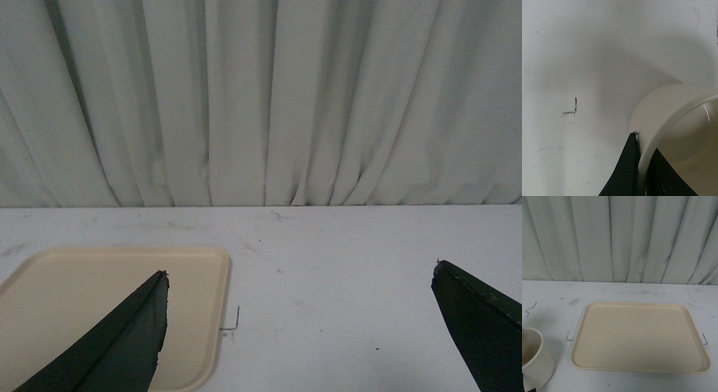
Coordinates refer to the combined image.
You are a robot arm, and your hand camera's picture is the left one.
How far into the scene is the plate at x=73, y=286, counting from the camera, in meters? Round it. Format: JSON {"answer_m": 0.45}
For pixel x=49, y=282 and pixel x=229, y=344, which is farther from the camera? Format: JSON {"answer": "pixel x=49, y=282"}
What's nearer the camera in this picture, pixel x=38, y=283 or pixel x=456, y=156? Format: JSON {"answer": "pixel x=38, y=283"}
